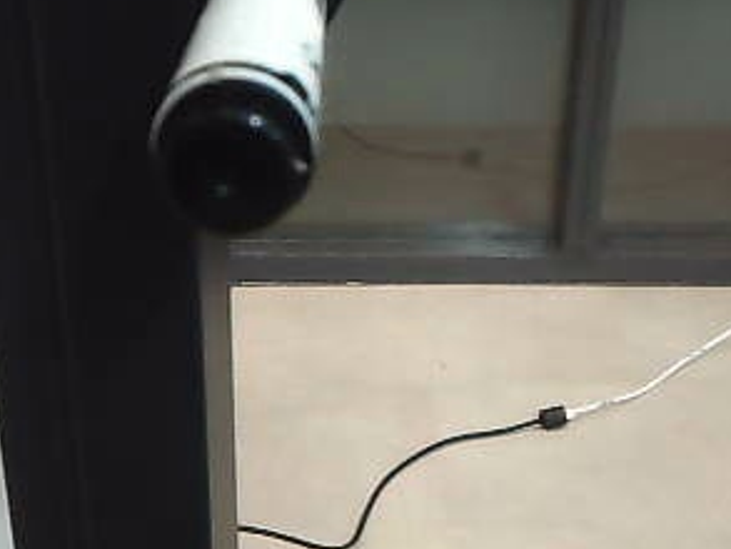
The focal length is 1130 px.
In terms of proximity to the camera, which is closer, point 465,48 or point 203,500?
point 203,500

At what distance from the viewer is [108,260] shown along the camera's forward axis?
15.7 centimetres

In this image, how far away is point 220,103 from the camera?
10.1 cm

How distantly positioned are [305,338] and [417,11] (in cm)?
53.4

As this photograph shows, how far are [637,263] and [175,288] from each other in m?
1.837

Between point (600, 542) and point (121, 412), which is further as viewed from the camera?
point (600, 542)

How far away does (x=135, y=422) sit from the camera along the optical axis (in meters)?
0.170

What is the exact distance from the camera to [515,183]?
1.910 metres

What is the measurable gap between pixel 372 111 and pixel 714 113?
0.539m

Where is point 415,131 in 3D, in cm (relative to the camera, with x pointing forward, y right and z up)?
(186.0, 8.1, 23.4)

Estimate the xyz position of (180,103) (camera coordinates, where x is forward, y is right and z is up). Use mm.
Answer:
(102, -17, 16)

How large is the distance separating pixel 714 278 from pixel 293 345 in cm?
72.5

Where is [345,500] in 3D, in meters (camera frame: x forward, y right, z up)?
(1.411, -0.025, -0.281)

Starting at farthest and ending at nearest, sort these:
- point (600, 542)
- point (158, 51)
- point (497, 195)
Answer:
point (497, 195)
point (600, 542)
point (158, 51)

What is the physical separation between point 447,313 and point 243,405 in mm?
415

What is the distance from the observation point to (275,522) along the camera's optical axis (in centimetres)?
136.6

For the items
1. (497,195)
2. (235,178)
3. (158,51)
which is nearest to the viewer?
(235,178)

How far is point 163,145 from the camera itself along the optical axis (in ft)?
0.337

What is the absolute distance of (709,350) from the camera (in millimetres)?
1759

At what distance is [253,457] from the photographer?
1.477 metres

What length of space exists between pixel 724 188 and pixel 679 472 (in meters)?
0.609

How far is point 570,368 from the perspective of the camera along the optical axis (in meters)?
1.701
